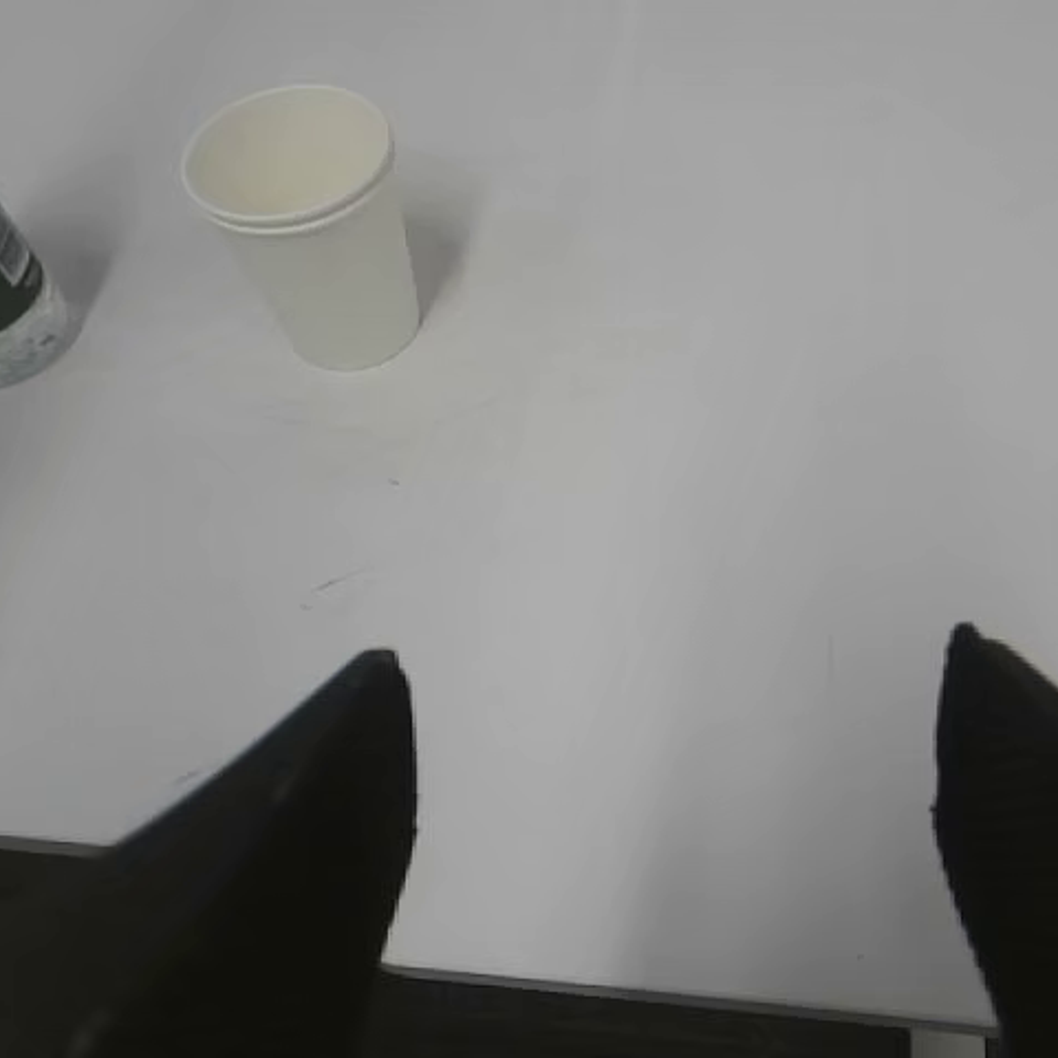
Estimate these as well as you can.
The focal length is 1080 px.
How wide is the cup at <314, 221>, for grasping purposes (inches)? Answer: About 2.5 inches.
